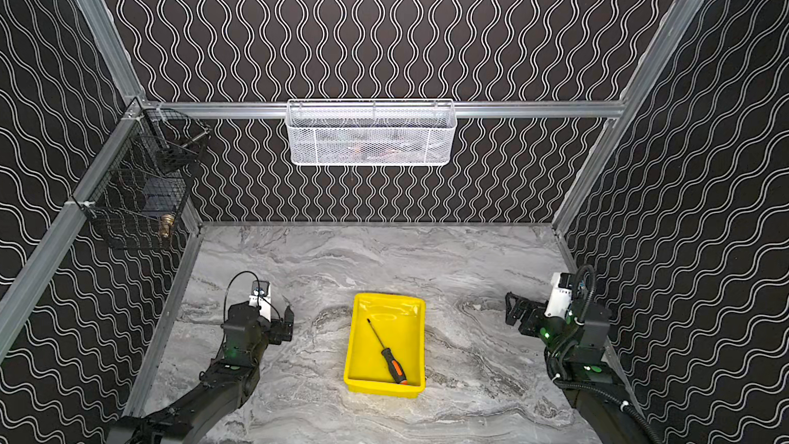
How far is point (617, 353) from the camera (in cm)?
99.5
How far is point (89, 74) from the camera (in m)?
0.789
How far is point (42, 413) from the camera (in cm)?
66.1
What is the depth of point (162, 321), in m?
1.070
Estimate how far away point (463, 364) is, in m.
0.937
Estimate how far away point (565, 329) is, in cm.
66.5
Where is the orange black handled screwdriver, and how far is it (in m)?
(396, 369), 0.893 m
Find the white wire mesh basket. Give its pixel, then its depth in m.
(385, 133), 0.615 m
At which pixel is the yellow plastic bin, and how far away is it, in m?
(399, 322), 1.007 m
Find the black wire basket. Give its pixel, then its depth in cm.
(138, 200), 95.4 cm
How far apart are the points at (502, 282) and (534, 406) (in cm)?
35.2
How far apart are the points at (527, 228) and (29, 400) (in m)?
1.294
